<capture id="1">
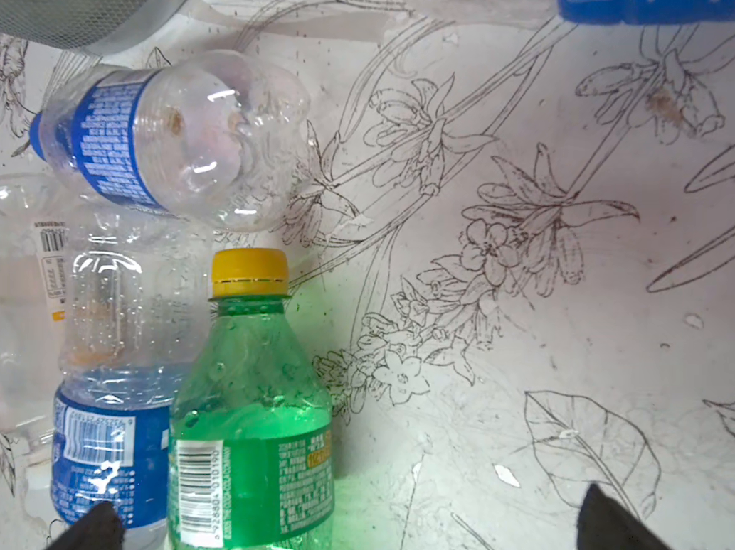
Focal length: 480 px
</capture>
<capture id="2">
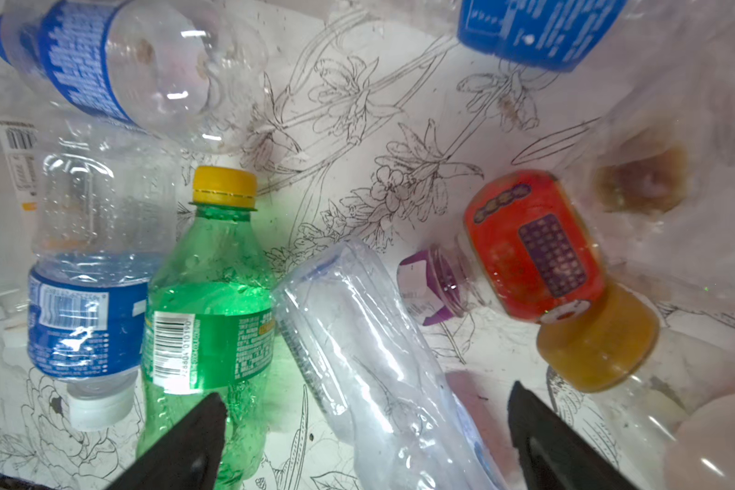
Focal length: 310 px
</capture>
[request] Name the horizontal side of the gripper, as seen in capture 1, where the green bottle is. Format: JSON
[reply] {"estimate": "left"}
